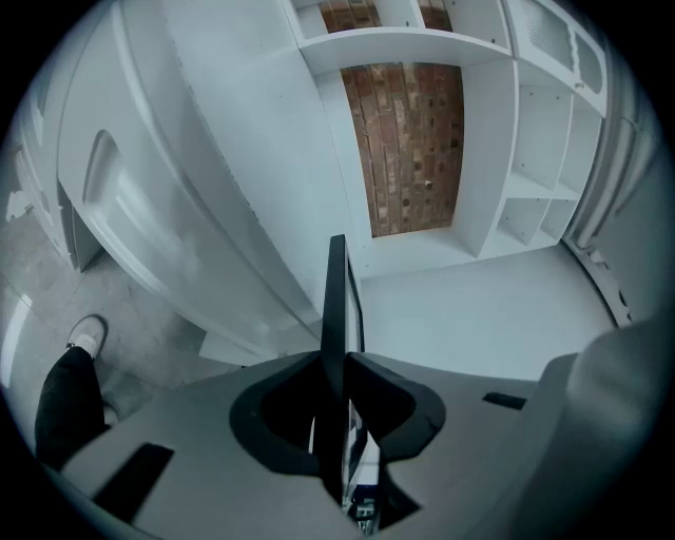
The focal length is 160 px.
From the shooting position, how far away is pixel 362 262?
0.70 m

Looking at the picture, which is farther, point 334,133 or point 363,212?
point 363,212

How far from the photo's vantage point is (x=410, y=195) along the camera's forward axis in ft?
2.27

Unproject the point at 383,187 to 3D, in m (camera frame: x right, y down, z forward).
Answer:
(0.211, -0.382, 0.671)

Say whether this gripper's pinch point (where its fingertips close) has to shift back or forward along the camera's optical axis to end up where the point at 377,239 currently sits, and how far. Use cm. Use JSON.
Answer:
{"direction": "forward", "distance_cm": 66.2}

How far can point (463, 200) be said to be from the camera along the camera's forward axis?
55.7 centimetres

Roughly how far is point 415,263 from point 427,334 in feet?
1.28

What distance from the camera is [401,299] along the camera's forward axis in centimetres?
87.2

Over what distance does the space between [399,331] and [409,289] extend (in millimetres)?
268

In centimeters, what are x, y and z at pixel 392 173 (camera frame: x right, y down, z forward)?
(24.3, -42.6, 61.9)

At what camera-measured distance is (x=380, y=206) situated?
29.24 inches

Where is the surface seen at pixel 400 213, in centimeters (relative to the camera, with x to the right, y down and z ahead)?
(32.4, -29.3, 76.8)

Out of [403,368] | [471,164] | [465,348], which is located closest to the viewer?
[403,368]

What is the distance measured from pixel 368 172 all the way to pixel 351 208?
179 mm

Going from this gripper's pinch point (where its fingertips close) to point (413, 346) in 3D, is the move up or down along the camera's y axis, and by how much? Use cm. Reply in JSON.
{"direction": "down", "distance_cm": 32.2}

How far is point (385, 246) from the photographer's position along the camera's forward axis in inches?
28.75

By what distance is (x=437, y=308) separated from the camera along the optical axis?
77.9 cm

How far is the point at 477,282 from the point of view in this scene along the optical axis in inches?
30.01

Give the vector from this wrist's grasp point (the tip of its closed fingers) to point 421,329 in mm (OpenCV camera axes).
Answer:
(422, 251, 628)

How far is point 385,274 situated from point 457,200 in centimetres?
49.4

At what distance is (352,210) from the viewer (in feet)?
2.17

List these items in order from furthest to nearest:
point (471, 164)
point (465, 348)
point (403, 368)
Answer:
point (465, 348), point (471, 164), point (403, 368)

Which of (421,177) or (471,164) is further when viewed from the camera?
(421,177)

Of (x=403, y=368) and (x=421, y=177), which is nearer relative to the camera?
(x=403, y=368)

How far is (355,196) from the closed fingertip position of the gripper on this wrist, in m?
0.62

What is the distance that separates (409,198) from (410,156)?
0.20 meters

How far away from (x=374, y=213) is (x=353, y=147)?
35.7cm
